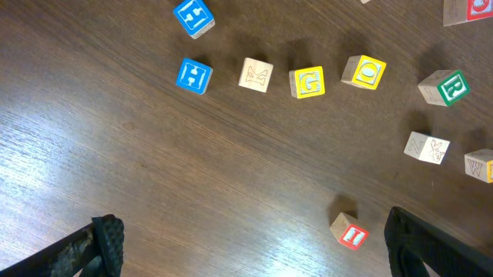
(1) After a horizontal flip of the picture, would the blue-framed cube at x=196, y=72 sit further to the left or right than the block at x=365, y=68?
Solution: right
(2) If the image is rotated 180 degrees, which side of the block at x=365, y=68 does the blue-framed cube at x=196, y=72 end up on: right or left?
Solution: right
